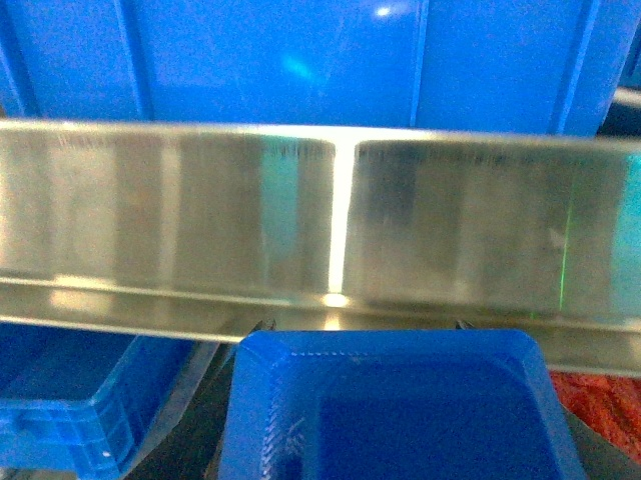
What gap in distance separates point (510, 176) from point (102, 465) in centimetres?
63.1

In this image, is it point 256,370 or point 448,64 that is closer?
point 256,370

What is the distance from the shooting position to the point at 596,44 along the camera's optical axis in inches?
6.22

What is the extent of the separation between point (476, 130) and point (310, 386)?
6.26 inches

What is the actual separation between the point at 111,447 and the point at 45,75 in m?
0.517

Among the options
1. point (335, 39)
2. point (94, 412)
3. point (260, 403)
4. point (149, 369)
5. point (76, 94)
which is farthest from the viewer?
point (149, 369)

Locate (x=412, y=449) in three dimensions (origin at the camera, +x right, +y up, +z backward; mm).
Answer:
(12, -29, -57)

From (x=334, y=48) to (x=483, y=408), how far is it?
0.155 meters

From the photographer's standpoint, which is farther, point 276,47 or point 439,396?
point 276,47

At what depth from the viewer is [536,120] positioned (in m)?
0.177

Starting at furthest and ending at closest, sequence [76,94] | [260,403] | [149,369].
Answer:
[149,369] → [76,94] → [260,403]

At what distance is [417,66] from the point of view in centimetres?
16.6

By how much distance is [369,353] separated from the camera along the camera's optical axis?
66 mm

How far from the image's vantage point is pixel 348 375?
0.063 metres

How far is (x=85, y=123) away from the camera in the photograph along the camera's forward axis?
172mm

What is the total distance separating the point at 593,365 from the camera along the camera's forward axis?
0.179 metres

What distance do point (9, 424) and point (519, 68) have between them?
65.0 centimetres

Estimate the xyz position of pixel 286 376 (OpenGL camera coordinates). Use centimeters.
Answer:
(-0.7, -2.0, -6.2)

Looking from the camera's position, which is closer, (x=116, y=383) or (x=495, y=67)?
(x=495, y=67)

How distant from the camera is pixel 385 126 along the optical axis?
186mm

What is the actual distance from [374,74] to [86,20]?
5.03 inches

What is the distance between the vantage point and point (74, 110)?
19.7 cm

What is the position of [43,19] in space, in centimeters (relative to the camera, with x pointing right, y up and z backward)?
(-12.6, 10.2, -17.7)
